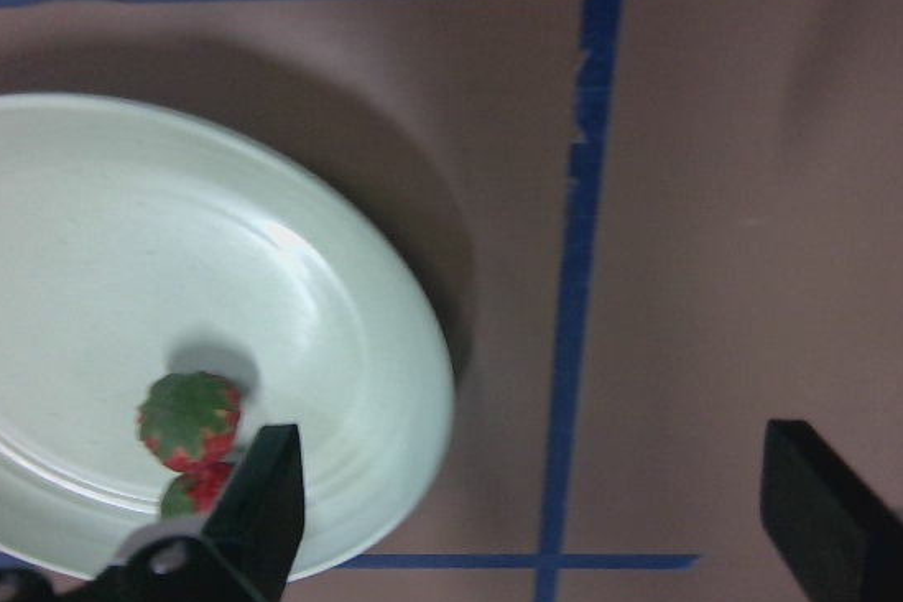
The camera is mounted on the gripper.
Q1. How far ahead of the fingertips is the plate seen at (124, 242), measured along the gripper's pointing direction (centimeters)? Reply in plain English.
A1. For the fingertips to be even with the plate seen at (124, 242), the arm must advance 7.4 cm.

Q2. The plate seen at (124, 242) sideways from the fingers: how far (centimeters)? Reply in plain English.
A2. Laterally, the plate seen at (124, 242) lies away from the gripper tips by 11.7 cm to the left.

